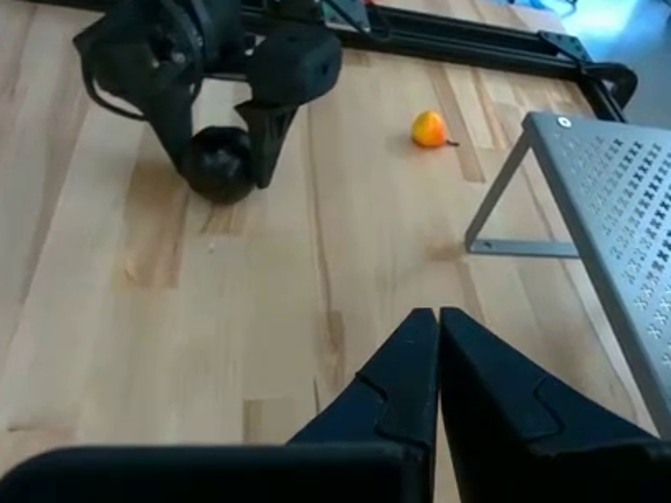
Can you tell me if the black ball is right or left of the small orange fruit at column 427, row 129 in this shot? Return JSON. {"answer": "left"}
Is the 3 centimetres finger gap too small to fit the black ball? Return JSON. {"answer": true}
